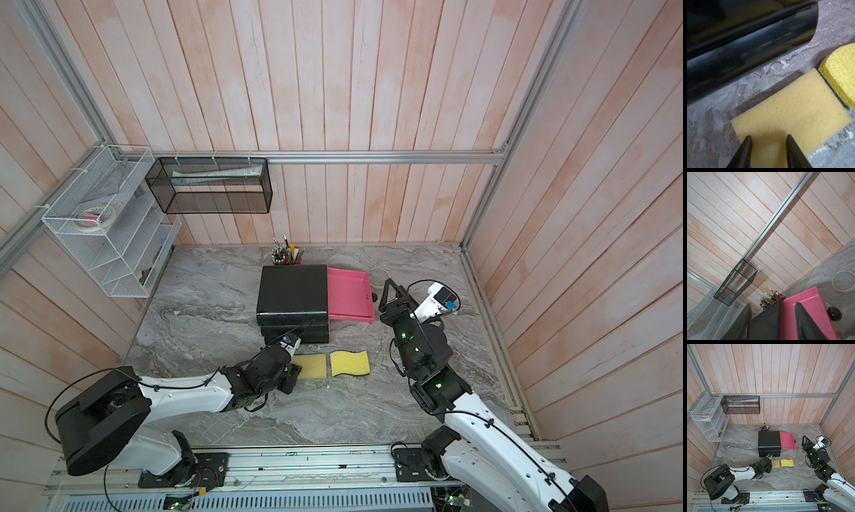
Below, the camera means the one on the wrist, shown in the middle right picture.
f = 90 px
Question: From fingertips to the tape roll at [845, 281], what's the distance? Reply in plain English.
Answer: Roughly 417 mm.

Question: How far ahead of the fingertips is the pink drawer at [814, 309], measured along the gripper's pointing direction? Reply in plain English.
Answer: Roughly 124 mm ahead of the tips.

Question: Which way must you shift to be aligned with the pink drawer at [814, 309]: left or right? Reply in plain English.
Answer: Right, that's it.

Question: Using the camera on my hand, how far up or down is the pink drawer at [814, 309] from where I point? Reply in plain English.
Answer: Target offset 176 mm down.

